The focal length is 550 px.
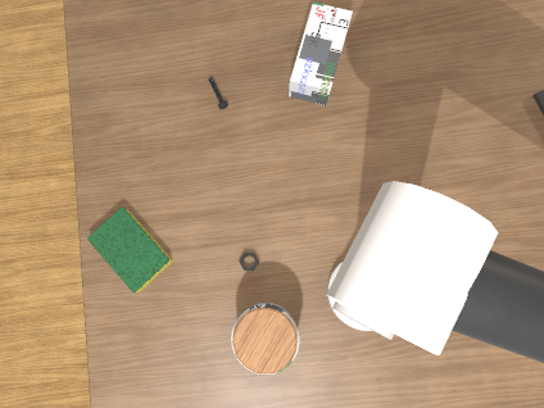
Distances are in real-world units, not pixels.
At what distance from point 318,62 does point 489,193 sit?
0.313 meters

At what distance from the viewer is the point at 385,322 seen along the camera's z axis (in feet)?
1.079

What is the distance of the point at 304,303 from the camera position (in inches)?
31.43

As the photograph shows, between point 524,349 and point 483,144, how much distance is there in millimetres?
509

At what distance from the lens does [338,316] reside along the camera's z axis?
2.509ft

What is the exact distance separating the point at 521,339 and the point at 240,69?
1.982 ft

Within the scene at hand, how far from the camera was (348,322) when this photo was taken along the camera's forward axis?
2.496 ft

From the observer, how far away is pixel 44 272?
1739 mm

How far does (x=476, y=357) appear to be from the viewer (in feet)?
2.581

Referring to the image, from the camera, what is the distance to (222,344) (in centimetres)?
79.0

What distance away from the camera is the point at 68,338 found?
1707 millimetres

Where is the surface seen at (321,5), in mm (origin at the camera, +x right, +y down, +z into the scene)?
(71, -288, 795)

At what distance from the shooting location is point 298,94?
2.705ft

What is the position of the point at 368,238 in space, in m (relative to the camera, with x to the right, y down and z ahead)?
(0.061, 0.022, 0.355)

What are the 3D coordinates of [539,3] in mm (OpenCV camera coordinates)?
(409, -309, 865)
